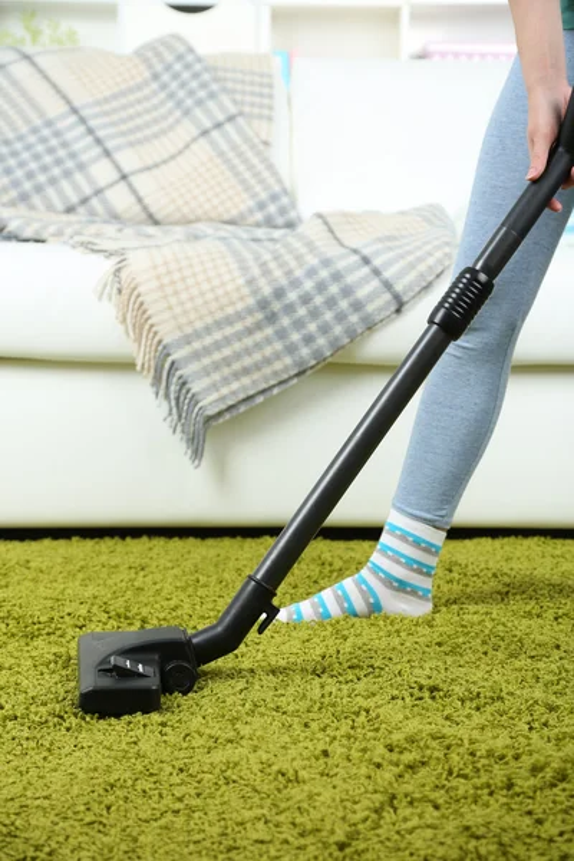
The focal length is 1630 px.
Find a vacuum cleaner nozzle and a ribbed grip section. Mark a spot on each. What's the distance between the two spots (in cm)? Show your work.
Vacuum cleaner nozzle: at (134, 669), depth ≈ 220.2 cm
Ribbed grip section: at (462, 302), depth ≈ 223.6 cm
Difference across the image ≈ 66.8 cm
Depth difference = 223.6 - 220.2 = 3.4 cm
Distance = √(difference across the image² + depth difference²) = √(66.8² + 3.4²) = 66.9 cm
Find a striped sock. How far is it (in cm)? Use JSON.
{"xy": [382, 577], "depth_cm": 261.1}
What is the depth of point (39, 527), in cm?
329.2
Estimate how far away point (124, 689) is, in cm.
218.9
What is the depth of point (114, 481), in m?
3.211
